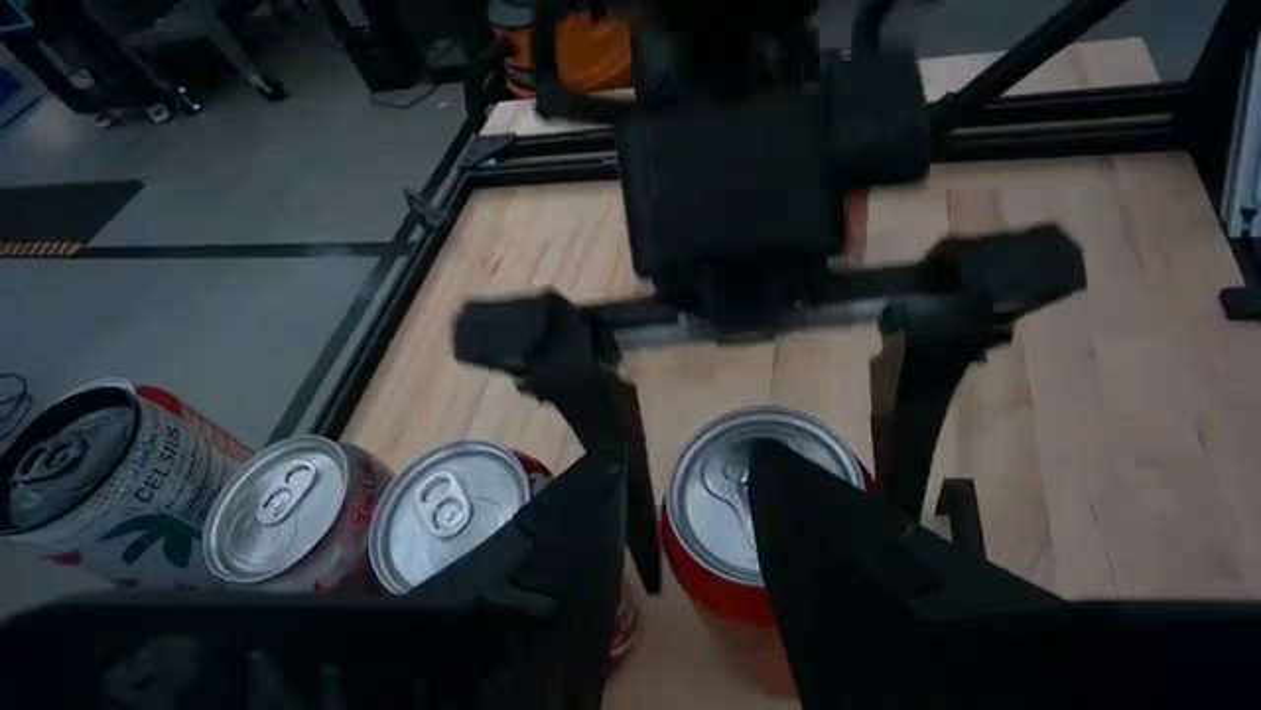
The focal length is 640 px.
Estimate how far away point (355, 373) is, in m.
0.61
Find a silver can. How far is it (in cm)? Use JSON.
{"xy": [115, 474], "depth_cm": 19.4}
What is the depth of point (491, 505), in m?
0.20
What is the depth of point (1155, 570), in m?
0.37
